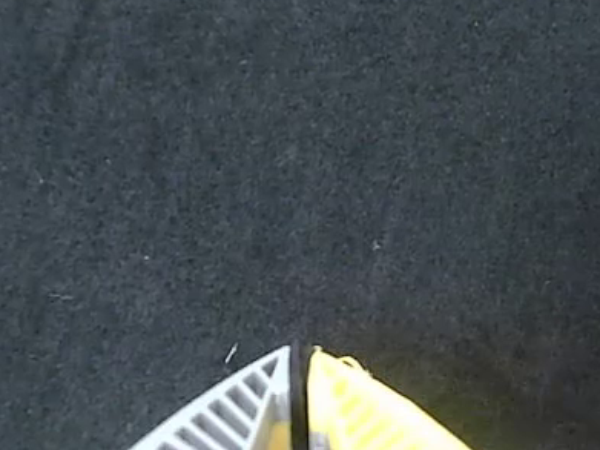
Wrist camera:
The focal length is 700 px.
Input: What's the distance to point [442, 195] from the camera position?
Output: about 6.6 in
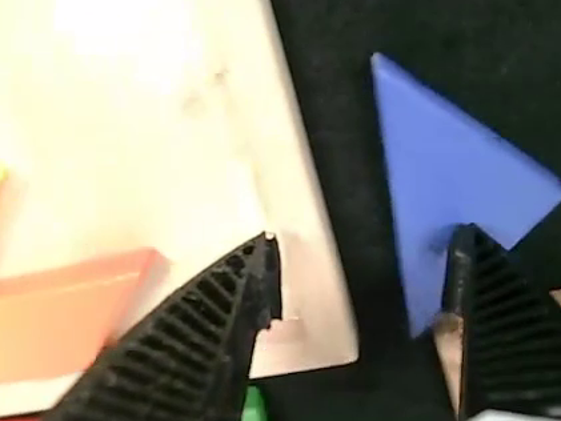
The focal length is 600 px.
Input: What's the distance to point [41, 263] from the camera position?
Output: about 5.8 in
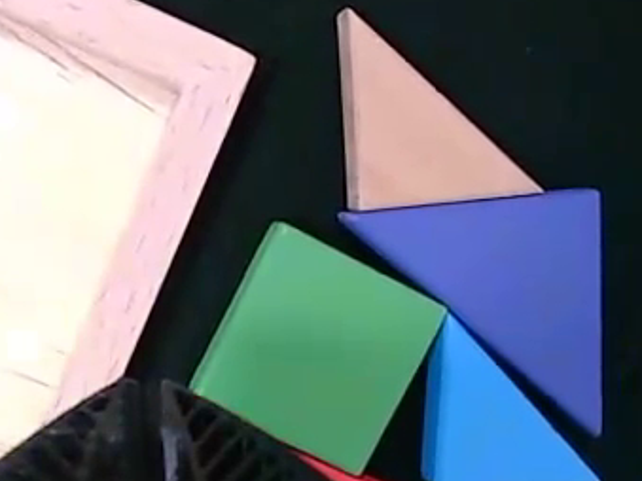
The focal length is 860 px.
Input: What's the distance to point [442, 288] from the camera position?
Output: about 6.6 in
